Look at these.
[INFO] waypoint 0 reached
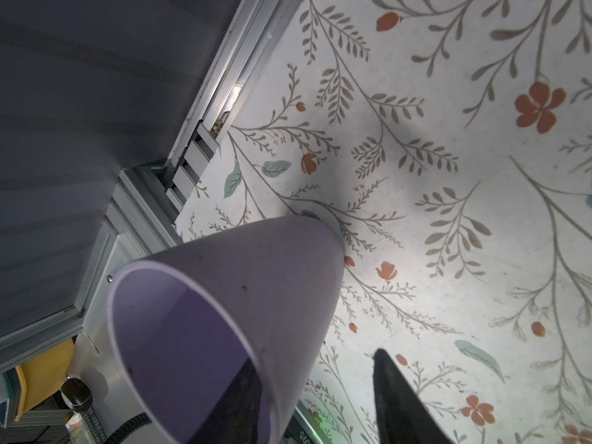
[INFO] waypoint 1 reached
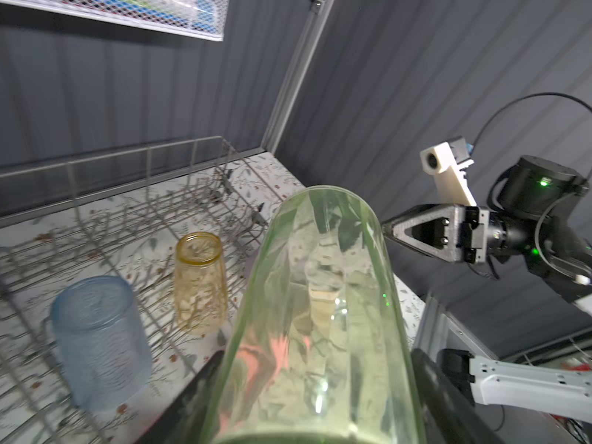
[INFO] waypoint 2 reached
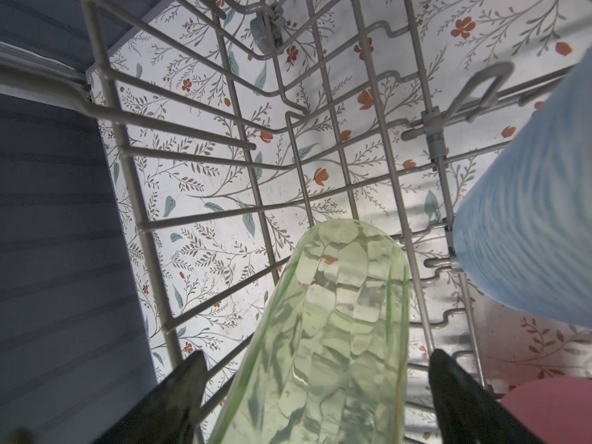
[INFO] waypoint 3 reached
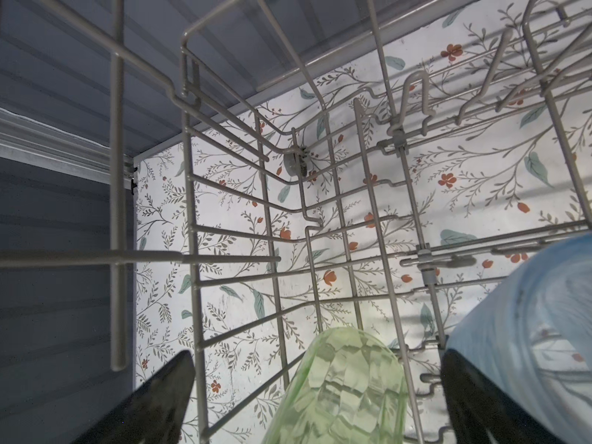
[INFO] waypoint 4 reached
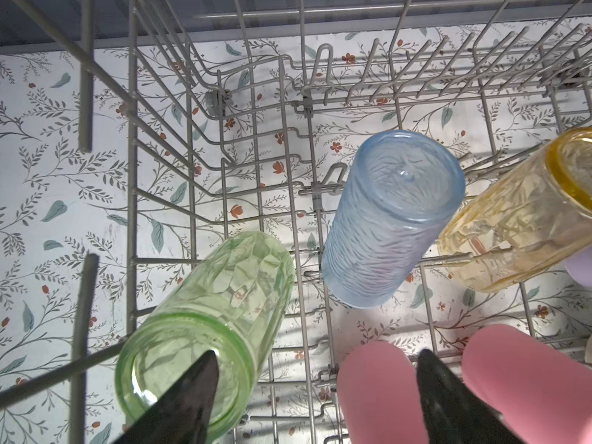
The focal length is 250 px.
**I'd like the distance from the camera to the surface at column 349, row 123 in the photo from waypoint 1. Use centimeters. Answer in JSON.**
{"estimate_cm": 72.6}

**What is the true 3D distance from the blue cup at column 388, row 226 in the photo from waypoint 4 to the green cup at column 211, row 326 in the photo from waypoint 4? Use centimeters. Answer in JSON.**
{"estimate_cm": 10.1}

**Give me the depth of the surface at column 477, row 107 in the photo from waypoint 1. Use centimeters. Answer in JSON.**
{"estimate_cm": 53.2}

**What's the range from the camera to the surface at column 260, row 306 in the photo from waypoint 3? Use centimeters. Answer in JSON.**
{"estimate_cm": 31.0}

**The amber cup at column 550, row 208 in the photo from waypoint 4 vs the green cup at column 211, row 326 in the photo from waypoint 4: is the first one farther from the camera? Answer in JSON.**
{"estimate": true}

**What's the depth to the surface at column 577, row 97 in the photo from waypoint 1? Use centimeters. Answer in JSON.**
{"estimate_cm": 43.5}

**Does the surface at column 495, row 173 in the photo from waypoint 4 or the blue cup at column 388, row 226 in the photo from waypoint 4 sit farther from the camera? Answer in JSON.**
{"estimate": "surface at column 495, row 173 in the photo from waypoint 4"}

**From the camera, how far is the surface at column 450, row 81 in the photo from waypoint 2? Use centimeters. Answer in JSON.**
{"estimate_cm": 18.0}

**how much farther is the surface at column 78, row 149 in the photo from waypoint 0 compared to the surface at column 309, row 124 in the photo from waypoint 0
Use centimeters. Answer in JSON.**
{"estimate_cm": 6.9}

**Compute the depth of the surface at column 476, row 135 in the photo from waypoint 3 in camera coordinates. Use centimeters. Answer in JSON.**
{"estimate_cm": 22.1}

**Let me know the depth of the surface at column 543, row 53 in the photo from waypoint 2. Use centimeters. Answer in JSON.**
{"estimate_cm": 15.3}

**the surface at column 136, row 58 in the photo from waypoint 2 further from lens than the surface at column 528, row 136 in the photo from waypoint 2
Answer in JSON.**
{"estimate": true}

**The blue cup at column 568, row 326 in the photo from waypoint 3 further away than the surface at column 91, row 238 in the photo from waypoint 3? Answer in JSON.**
{"estimate": false}

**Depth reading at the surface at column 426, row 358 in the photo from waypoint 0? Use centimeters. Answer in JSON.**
{"estimate_cm": 15.4}

